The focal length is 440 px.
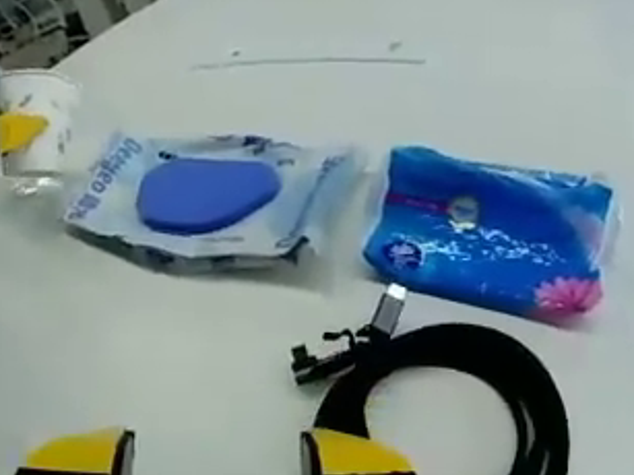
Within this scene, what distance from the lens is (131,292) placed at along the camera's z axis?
0.805 feet

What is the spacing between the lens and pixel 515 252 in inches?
8.45

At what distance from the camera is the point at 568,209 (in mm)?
206

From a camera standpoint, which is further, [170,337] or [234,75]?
[234,75]

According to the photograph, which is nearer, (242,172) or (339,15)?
(242,172)

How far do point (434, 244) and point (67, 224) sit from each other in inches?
10.92

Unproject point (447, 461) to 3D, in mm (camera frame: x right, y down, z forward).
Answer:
(57, 88, 155)

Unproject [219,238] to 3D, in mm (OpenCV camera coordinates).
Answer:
(-57, 1, 253)

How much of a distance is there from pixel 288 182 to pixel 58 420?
201mm

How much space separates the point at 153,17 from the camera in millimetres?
809

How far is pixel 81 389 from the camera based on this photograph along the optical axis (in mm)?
198

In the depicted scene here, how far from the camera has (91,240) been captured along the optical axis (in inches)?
11.34

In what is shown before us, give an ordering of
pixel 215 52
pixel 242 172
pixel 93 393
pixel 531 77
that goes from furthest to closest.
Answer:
1. pixel 215 52
2. pixel 531 77
3. pixel 242 172
4. pixel 93 393

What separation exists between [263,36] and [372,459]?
557 millimetres

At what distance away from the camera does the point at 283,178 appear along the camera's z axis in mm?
287

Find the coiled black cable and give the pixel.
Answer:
(461, 422)

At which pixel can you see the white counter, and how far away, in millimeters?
(149, 360), 208 millimeters

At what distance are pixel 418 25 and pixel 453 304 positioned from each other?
0.401 metres

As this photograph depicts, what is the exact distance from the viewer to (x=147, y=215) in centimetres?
27.6
